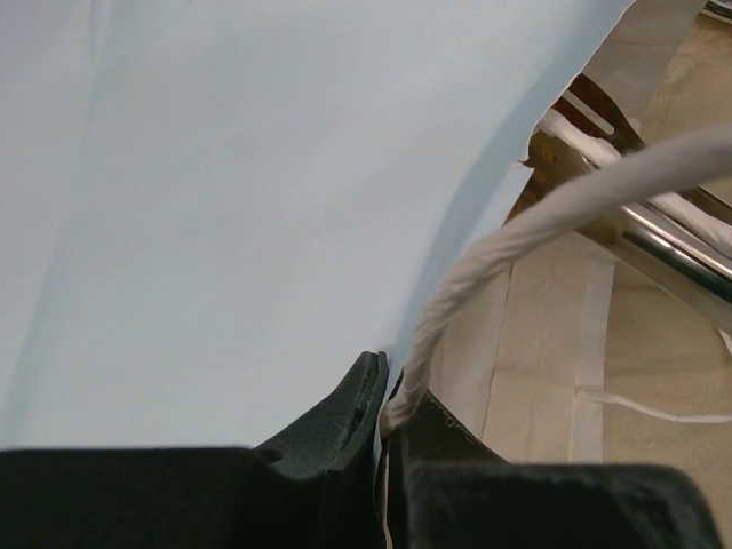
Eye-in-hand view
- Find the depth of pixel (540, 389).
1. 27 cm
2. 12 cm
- 1. 27 cm
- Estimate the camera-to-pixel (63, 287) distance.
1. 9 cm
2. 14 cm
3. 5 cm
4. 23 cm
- 4. 23 cm
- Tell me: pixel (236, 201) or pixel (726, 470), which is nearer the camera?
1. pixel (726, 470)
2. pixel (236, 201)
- 2. pixel (236, 201)
